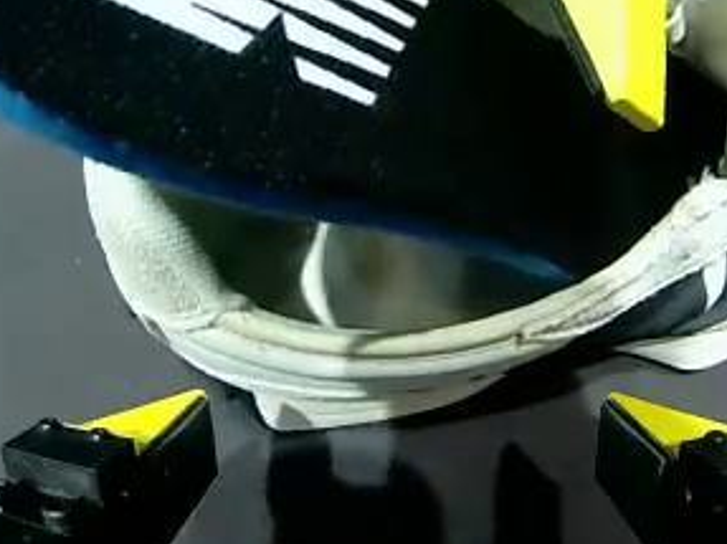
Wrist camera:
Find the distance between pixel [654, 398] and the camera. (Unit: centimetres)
17.3 cm
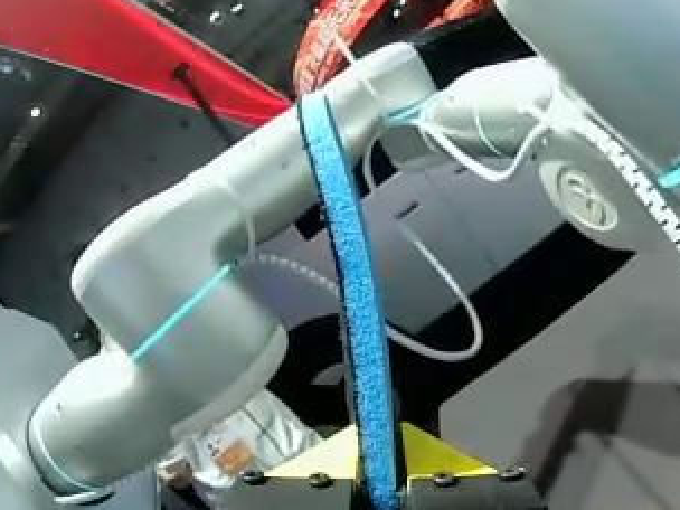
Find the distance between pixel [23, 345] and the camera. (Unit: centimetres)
46.5 cm
